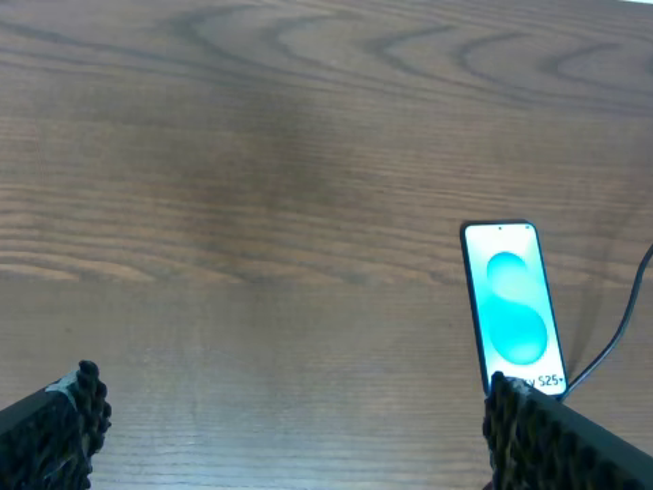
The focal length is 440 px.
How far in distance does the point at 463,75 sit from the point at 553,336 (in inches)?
10.89

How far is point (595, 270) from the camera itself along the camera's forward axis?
44.4 cm

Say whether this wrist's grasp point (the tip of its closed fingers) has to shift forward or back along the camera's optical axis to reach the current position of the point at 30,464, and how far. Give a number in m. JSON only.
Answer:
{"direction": "back", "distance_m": 0.020}

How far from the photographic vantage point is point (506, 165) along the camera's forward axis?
1.495 ft

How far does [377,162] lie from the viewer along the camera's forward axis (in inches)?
16.81

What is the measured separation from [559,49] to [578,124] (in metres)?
0.095

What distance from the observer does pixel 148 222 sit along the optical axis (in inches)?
14.49

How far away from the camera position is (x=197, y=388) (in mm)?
343

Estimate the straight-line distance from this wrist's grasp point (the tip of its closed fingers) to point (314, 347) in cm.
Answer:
28.0

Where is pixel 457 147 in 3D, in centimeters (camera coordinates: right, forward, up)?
(13.0, 44.9, 9.7)

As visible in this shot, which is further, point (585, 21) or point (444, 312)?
point (585, 21)

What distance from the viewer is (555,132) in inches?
18.84

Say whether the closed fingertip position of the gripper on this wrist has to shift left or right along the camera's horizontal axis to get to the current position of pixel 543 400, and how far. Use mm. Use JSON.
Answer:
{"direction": "right", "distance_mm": 48}

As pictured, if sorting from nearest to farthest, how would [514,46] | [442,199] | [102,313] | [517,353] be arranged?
1. [102,313]
2. [517,353]
3. [442,199]
4. [514,46]

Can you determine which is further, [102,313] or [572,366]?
[572,366]

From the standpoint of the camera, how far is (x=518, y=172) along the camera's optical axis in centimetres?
45.7

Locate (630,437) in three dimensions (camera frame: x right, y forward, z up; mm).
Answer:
(269, 405, -171)

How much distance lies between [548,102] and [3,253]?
54.5cm

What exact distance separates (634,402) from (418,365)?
8.19 inches

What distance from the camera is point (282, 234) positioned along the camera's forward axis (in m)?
0.389

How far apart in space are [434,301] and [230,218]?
196 mm

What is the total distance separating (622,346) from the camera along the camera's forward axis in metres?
0.428

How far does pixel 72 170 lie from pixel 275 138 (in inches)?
7.09

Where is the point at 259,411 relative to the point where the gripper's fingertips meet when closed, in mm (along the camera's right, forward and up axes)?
(-47, 253, -99)

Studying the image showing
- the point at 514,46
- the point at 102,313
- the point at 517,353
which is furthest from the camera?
the point at 514,46

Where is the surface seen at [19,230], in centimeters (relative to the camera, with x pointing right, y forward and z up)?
(-25.1, 34.5, 1.2)

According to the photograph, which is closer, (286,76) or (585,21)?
(286,76)
